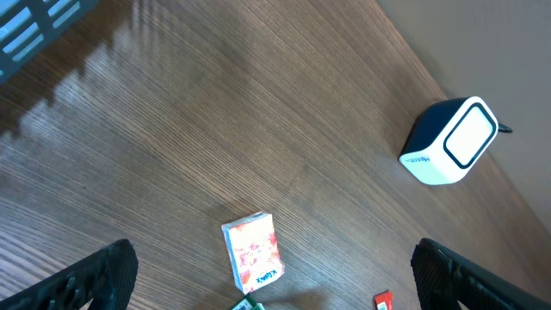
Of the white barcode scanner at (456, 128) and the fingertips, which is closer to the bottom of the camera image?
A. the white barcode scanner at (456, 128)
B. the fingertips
B
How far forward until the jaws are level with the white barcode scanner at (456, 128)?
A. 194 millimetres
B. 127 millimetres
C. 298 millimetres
C
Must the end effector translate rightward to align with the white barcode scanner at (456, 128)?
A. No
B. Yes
B
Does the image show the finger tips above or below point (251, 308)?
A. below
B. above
B
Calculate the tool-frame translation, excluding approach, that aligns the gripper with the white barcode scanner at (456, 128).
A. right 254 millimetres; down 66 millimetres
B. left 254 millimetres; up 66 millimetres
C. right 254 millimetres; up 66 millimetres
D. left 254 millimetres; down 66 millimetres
A
